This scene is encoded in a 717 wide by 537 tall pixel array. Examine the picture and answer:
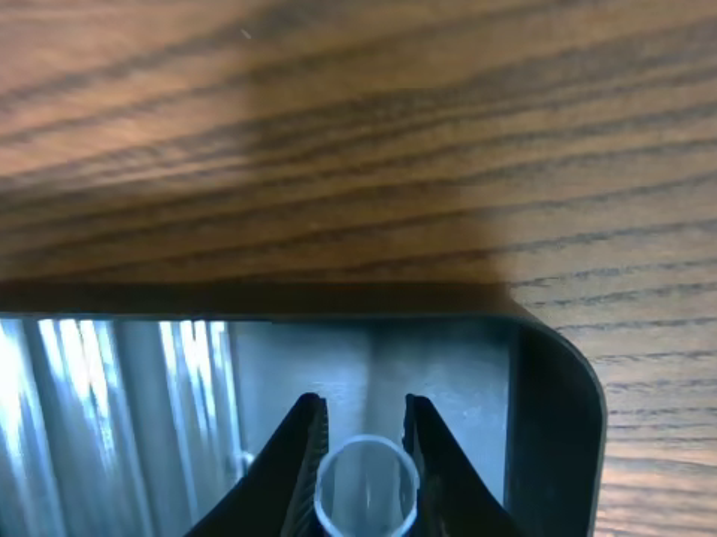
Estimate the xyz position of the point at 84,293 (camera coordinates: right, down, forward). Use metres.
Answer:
(-0.075, 0.007, 0.135)

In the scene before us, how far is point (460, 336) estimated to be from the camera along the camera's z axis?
0.132 m

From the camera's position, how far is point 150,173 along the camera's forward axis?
134mm

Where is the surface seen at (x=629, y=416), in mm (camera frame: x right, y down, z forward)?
(76, 42, 136)

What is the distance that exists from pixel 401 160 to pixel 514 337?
0.055 m

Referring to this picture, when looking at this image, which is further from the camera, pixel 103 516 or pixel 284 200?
pixel 103 516

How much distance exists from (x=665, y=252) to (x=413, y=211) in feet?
0.214

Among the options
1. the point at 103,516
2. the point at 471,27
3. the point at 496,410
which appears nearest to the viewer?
the point at 471,27

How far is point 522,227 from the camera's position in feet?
0.413

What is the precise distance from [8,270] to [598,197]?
6.64 inches

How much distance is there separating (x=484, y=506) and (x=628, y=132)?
96mm

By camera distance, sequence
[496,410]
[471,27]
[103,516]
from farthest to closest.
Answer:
[103,516], [496,410], [471,27]

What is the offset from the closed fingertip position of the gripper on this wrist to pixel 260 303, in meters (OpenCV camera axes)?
(-0.026, -0.023, 0.024)

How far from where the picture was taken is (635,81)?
114mm

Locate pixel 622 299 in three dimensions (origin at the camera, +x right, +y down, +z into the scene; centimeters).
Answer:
(7.0, 0.8, 12.8)

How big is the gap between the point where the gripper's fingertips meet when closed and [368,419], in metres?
0.045

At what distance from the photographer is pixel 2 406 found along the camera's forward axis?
0.155m

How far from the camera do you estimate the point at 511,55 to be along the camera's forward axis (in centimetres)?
11.6

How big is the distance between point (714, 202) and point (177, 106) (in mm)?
138

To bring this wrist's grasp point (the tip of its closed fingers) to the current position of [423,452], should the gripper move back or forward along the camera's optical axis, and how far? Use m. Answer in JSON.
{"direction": "back", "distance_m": 0.019}

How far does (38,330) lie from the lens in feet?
0.485

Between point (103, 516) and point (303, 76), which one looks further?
point (103, 516)

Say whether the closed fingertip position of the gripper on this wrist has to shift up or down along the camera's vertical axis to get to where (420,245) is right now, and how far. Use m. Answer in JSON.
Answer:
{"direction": "up", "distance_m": 0.038}

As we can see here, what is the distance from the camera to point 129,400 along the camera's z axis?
151 millimetres

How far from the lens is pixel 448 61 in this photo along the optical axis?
0.118 metres

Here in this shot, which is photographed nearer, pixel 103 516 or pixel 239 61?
pixel 239 61

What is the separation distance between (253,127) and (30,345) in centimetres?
9.7
